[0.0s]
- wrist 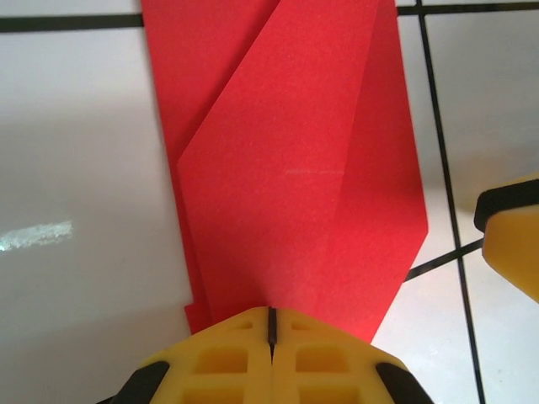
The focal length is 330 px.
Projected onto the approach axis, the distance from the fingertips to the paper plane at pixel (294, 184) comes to 0.025 m.
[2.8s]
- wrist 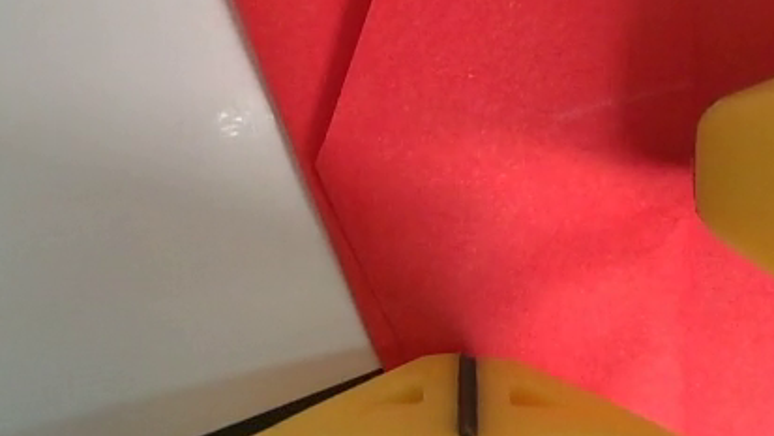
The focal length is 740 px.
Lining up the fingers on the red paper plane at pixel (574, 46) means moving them 0.014 m to the right and 0.038 m up.
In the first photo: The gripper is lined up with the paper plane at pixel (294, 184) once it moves 0.006 m to the right and 0.032 m up.
